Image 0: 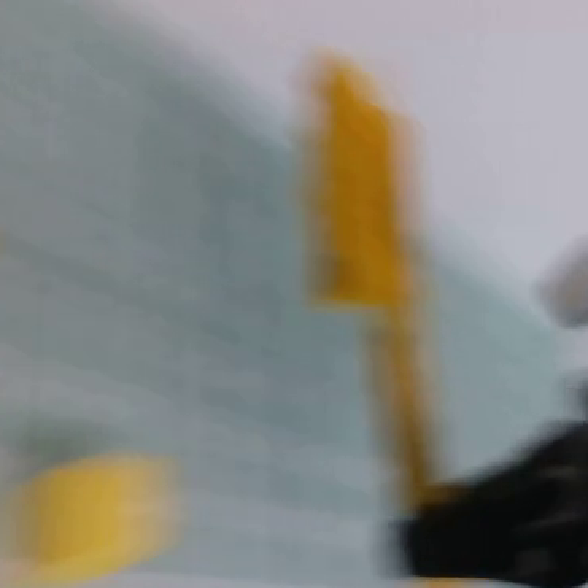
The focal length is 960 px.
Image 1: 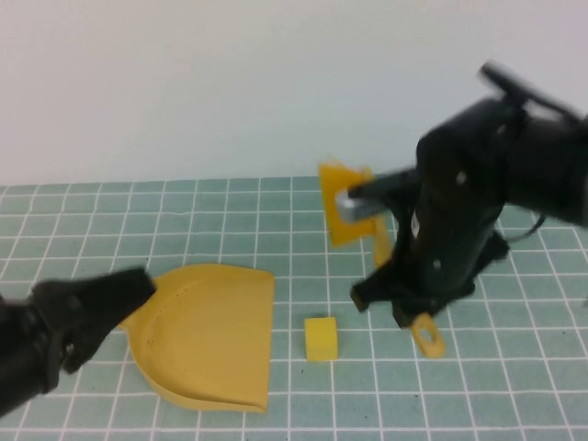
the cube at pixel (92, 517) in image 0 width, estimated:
5.6 cm.
